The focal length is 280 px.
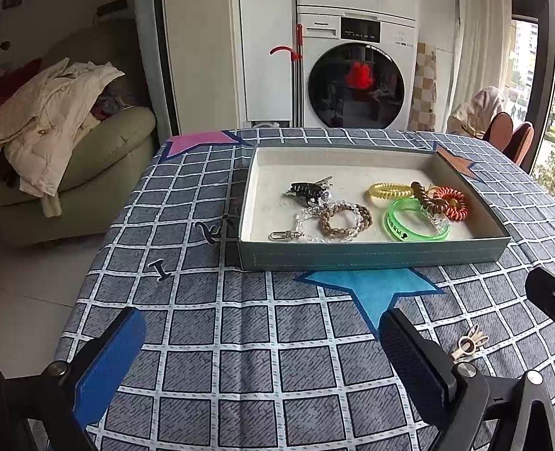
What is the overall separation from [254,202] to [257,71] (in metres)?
1.153

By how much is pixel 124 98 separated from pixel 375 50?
1179mm

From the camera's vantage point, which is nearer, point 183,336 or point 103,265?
point 183,336

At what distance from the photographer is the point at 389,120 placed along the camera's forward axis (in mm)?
1317

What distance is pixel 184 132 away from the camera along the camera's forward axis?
1109 mm

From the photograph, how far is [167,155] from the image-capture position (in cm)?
46.0

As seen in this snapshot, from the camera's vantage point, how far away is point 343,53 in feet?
3.667

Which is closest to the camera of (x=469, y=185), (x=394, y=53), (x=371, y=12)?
(x=469, y=185)

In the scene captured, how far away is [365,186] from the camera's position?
0.360 metres

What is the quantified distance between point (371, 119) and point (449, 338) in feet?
4.407

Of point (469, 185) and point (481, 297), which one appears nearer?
point (481, 297)

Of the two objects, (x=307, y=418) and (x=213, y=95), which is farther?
(x=213, y=95)

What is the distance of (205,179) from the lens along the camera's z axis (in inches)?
15.31

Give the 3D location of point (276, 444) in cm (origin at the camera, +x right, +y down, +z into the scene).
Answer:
(0.2, 13.5, 13.4)

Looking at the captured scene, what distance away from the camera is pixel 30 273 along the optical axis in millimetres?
914

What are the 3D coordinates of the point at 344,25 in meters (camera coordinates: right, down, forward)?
(0.326, -0.927, 1.030)

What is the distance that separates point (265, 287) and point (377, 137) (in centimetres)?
41.7

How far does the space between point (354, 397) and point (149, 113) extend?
1.208 meters

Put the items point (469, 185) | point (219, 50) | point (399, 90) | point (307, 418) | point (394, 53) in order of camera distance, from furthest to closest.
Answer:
1. point (399, 90)
2. point (394, 53)
3. point (219, 50)
4. point (469, 185)
5. point (307, 418)

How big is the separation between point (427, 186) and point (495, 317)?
224 millimetres

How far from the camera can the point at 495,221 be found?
0.258 metres

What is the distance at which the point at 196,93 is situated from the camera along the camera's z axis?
0.997 m

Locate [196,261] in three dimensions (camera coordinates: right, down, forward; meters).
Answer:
(-0.078, 0.035, 0.261)
